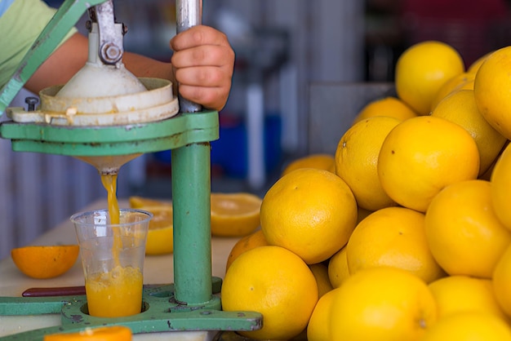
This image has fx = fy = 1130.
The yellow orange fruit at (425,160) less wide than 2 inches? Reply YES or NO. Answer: NO
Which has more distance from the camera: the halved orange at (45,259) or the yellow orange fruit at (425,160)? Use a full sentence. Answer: Of the yellow orange fruit at (425,160) and the halved orange at (45,259), the more remote from the camera is the halved orange.
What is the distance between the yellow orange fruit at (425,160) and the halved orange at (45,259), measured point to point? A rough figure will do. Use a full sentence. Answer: The real-world distance between the yellow orange fruit at (425,160) and the halved orange at (45,259) is approximately 18 inches.
